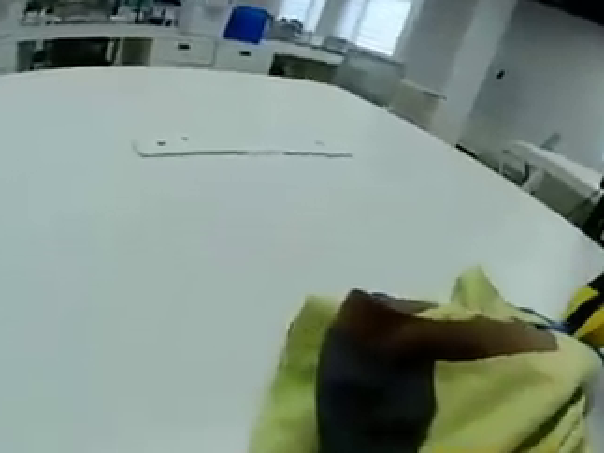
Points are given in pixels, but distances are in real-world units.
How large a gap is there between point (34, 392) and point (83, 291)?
0.075 m

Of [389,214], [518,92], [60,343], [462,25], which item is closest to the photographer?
[60,343]

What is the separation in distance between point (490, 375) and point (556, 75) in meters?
5.414

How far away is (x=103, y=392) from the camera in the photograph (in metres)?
0.155

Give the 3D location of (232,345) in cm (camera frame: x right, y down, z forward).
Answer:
(-3.8, 6.2, 20.3)

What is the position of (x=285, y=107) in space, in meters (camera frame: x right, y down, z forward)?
(-0.036, -0.230, 0.739)

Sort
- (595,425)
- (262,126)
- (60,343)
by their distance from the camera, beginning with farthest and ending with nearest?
(262,126) → (595,425) → (60,343)

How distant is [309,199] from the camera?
39.1cm

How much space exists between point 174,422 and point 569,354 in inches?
7.57

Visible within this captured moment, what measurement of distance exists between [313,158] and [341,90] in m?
0.745

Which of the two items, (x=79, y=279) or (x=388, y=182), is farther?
(x=388, y=182)

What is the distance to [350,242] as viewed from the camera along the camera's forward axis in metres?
0.335

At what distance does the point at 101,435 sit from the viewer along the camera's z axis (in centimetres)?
13.6

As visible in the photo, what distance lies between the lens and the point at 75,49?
8.299 feet

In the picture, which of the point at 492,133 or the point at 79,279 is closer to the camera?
the point at 79,279

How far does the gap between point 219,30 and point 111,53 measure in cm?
112.4

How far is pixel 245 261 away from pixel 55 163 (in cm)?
23.9

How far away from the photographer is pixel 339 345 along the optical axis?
0.144 m

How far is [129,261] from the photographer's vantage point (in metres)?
0.243

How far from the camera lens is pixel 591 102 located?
3.740 m

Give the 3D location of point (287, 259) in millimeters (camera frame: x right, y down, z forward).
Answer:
(-11, 24, 288)

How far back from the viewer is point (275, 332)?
220 mm

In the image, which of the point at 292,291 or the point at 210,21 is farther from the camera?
the point at 210,21
